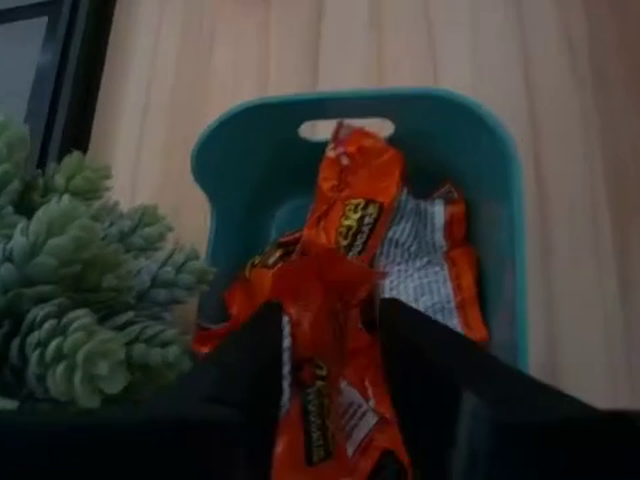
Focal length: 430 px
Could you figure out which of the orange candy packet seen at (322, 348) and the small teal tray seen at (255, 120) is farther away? The small teal tray.
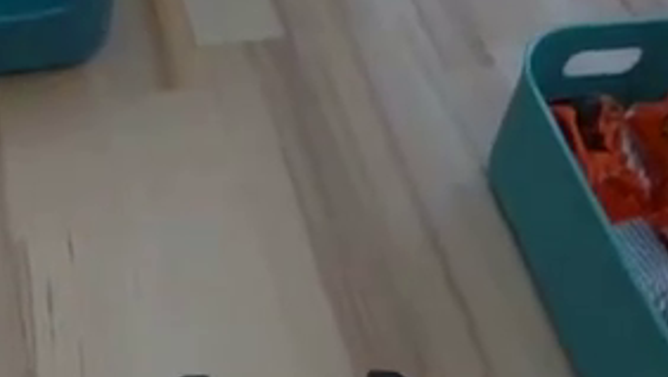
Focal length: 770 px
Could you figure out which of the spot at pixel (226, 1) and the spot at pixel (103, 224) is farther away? The spot at pixel (226, 1).
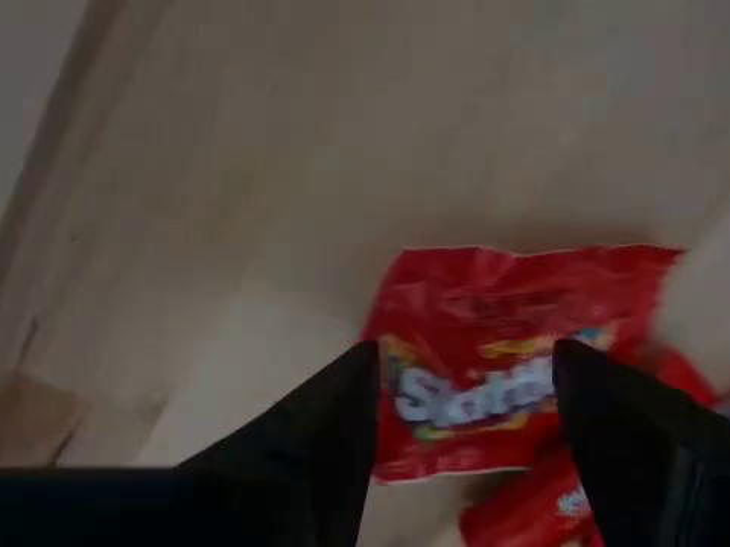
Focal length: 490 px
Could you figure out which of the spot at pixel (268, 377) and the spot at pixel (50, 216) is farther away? The spot at pixel (268, 377).
